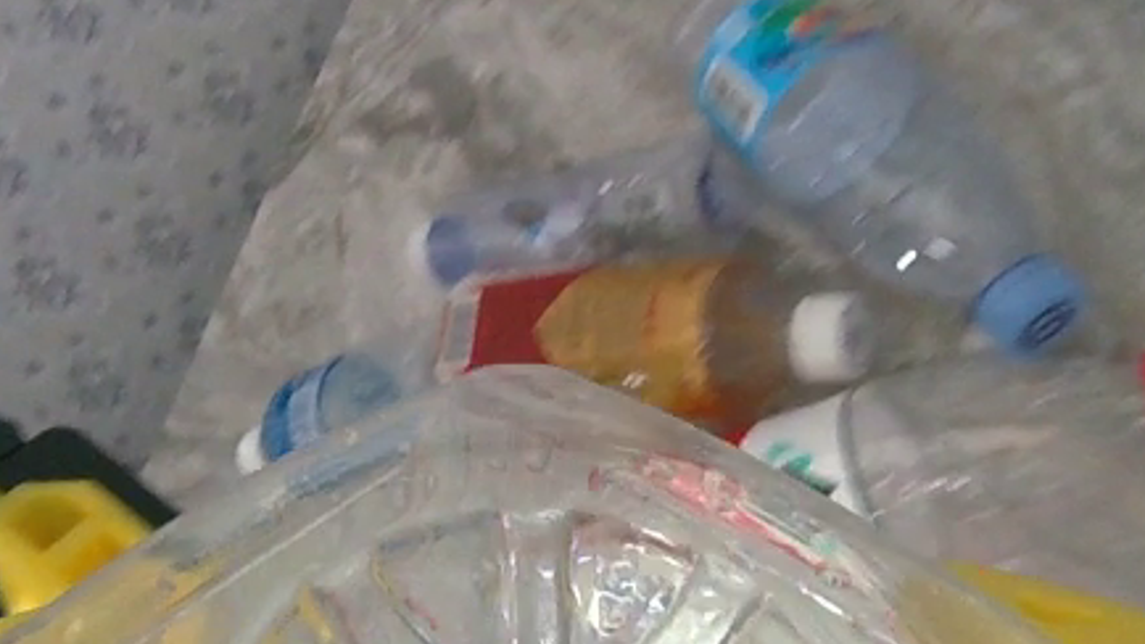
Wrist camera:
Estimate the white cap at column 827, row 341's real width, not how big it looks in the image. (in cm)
3
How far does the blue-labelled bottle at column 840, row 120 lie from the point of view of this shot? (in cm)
36
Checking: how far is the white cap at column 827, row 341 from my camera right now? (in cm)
36
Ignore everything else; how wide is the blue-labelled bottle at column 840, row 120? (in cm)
7
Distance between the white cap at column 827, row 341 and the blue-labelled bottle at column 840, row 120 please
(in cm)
8
